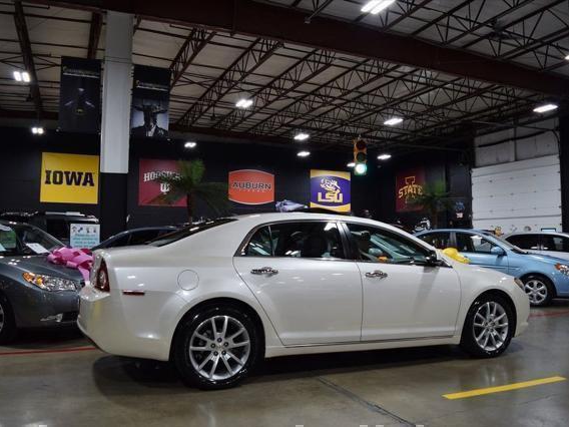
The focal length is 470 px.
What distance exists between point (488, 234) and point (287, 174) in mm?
19686

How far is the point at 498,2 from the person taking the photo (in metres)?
12.6

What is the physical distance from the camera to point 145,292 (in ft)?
11.3

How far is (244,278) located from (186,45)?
13.7 meters

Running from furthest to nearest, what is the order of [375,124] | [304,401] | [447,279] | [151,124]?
[375,124] → [151,124] → [447,279] → [304,401]

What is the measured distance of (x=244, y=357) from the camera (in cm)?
371

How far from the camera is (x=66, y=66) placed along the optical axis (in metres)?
10.7

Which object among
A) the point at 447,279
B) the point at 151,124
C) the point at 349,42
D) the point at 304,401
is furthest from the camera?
the point at 349,42

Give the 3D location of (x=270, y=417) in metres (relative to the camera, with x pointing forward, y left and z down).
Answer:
(3.11, 0.09, 1.35)

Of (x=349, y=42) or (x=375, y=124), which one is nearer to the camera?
(x=349, y=42)

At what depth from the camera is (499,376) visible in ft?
13.8

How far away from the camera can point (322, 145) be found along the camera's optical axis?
30.1 meters

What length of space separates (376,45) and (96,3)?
7.70 m

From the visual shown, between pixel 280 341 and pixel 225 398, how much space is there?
0.63 m

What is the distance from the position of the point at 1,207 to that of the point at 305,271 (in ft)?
73.6

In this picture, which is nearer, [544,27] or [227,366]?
[227,366]

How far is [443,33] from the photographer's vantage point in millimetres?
14413

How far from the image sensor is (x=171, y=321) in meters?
3.49

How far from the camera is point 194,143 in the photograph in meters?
25.0

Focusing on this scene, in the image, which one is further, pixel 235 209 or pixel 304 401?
pixel 235 209

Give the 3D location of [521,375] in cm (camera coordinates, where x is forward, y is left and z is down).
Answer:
(426, -211, 144)

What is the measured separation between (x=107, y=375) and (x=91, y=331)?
0.64 m

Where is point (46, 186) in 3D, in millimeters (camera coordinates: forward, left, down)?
(22545, 11566, -1292)
